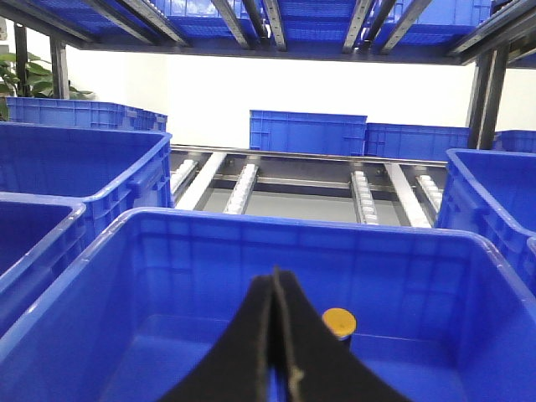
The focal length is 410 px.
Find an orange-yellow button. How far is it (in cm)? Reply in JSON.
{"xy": [339, 320], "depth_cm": 46.3}
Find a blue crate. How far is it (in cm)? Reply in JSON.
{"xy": [210, 243], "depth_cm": 51.5}
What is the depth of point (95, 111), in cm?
155.8
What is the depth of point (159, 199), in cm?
77.6
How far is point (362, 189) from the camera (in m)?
1.019
